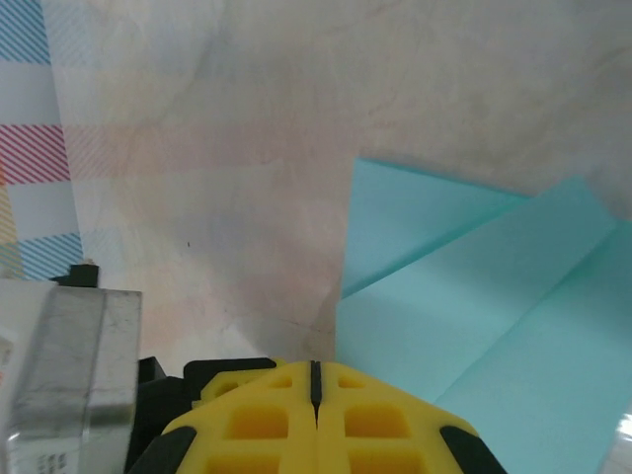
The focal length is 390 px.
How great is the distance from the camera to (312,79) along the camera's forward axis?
0.152m

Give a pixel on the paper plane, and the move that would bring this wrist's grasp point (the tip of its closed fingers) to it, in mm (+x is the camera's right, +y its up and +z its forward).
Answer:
(474,316), offset (48, 11, 25)

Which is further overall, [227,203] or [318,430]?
[227,203]

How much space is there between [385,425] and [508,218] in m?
0.066

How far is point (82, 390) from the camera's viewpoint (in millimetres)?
83

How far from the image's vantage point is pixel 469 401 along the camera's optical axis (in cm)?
12.5

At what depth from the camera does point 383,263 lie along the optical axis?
14.2cm

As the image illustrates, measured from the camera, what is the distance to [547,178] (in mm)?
96

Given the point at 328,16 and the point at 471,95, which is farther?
the point at 328,16

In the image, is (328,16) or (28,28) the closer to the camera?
(328,16)

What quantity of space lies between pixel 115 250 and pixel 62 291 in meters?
0.380

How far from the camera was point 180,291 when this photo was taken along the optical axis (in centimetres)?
30.8

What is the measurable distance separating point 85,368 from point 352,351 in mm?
105

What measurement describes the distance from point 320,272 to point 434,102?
0.279 feet

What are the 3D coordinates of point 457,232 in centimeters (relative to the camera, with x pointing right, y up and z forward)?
(4.4, 0.2, 11.7)

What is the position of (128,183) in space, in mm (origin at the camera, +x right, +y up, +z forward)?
(-169, 51, 358)

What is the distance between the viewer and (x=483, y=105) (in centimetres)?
10.5

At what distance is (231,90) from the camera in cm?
19.8
